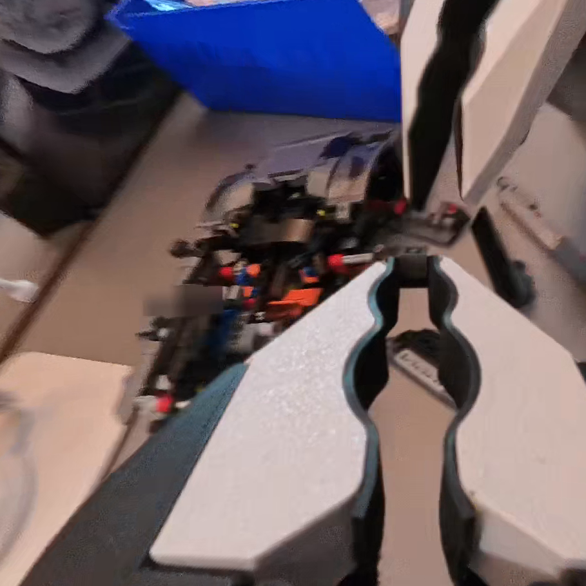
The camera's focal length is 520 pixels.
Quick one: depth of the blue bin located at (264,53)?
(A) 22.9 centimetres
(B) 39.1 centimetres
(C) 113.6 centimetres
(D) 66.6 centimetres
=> B
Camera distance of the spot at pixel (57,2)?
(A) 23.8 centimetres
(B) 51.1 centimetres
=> B
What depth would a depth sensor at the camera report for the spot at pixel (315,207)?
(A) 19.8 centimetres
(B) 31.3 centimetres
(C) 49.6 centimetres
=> B
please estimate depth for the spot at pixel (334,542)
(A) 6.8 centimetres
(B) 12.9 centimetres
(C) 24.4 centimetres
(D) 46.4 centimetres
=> A
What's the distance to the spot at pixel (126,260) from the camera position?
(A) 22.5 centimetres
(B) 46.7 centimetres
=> B
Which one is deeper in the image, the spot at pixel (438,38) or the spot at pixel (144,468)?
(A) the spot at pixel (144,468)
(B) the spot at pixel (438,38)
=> B
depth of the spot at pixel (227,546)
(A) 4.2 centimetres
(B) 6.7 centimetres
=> B
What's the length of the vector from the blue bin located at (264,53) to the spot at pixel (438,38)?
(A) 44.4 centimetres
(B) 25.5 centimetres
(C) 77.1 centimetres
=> B
